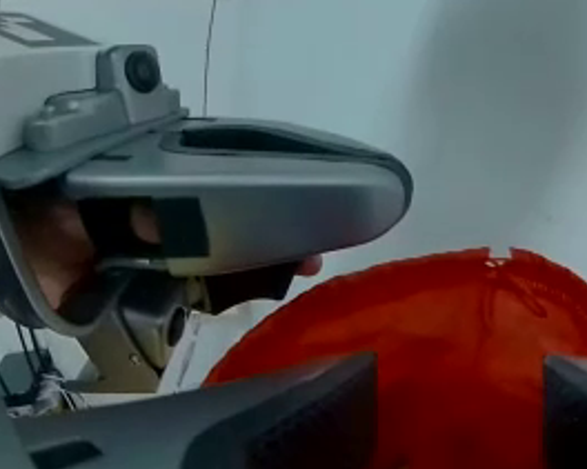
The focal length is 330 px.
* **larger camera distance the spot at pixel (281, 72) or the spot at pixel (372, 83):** The spot at pixel (281, 72).
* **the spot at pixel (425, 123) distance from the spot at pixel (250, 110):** 0.784m.
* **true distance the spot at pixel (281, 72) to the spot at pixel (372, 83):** 0.406m.
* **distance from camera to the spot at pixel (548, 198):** 0.236m.
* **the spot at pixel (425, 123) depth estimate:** 0.372m.
